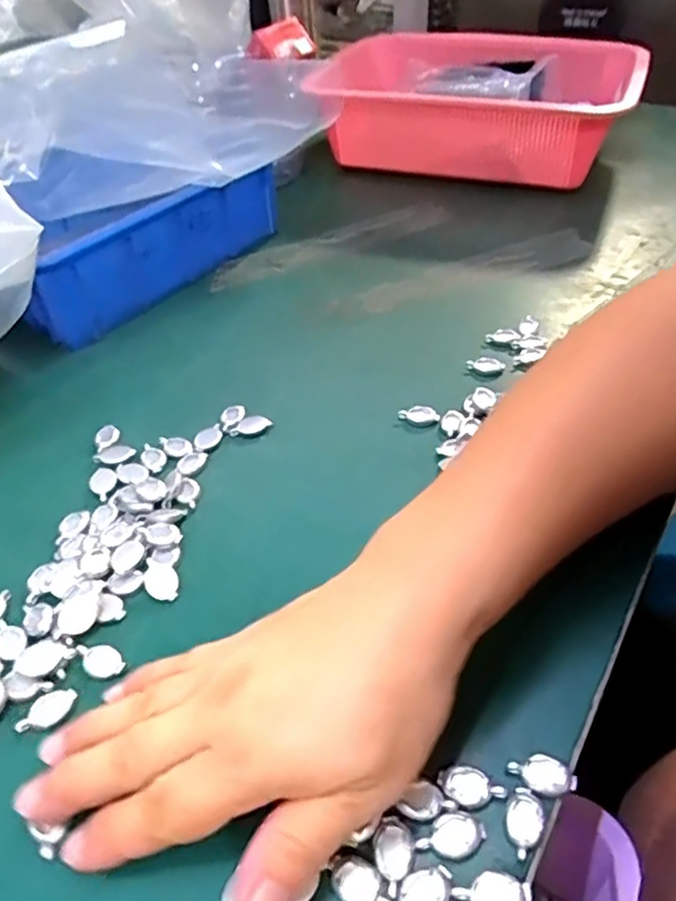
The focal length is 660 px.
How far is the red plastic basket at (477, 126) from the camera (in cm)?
63.8
